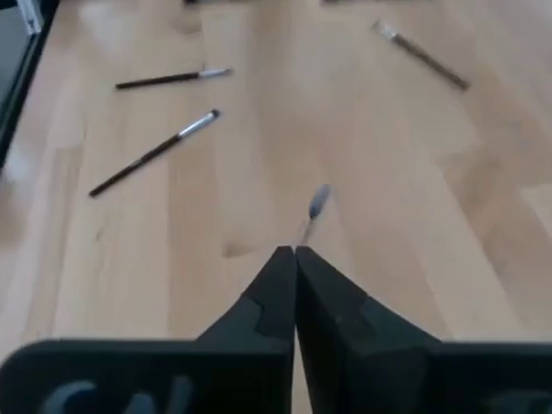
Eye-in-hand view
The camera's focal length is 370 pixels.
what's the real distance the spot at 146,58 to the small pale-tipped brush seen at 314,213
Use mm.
roughly 316 millimeters
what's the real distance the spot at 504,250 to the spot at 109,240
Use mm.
roughly 308 millimeters
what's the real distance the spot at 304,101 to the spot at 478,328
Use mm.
roughly 249 millimeters
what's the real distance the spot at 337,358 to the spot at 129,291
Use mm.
roughly 257 millimeters
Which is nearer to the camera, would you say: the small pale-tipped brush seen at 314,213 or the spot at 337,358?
the spot at 337,358
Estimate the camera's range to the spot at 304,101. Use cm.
roughly 37.7 centimeters
